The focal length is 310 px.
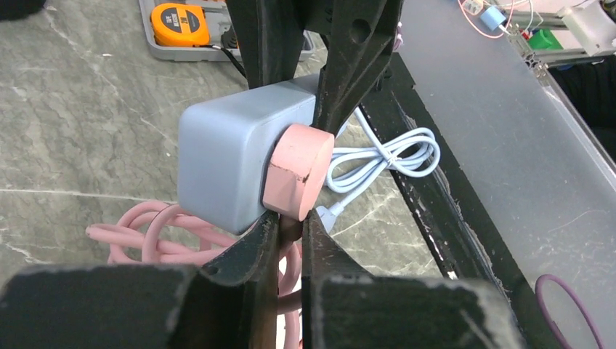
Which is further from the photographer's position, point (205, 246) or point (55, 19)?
point (55, 19)

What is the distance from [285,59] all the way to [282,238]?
9.7 centimetres

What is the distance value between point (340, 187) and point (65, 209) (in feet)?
0.841

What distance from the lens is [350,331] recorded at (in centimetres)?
3.1

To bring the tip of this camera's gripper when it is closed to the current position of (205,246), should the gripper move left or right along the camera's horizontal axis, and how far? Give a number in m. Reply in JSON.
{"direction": "left", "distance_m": 0.058}

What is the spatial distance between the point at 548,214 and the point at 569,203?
74mm

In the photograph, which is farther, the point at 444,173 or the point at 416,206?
the point at 444,173

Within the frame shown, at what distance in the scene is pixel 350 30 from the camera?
0.398 ft

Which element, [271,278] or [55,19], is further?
[55,19]

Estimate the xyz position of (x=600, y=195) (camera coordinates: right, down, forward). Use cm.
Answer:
(54.7, 3.5, 57.9)

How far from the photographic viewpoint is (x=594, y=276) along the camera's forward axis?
47.2 cm

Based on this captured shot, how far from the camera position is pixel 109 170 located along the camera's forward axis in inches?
11.07

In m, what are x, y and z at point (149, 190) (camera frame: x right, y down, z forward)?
(-0.145, 0.013, 0.287)

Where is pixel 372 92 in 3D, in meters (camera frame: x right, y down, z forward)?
(0.094, -0.121, 0.453)

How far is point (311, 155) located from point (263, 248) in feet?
0.119

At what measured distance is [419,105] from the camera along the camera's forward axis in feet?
1.573

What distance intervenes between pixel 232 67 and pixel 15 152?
8.85 inches

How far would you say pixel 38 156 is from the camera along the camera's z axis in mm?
264

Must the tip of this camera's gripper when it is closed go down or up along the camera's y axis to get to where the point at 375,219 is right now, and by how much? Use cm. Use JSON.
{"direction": "down", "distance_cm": 3.3}

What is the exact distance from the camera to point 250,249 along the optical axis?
93 mm

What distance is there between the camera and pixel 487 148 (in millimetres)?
502

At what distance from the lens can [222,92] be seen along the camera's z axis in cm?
36.1

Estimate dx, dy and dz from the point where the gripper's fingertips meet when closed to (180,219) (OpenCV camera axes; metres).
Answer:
(-0.070, 0.009, 0.039)

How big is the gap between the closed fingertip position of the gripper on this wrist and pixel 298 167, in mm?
45

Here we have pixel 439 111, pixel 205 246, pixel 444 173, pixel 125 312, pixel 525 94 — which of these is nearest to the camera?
pixel 125 312

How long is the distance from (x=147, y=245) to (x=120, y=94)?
214 millimetres

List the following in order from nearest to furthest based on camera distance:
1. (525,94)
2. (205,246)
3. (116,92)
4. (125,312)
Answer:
1. (125,312)
2. (205,246)
3. (116,92)
4. (525,94)
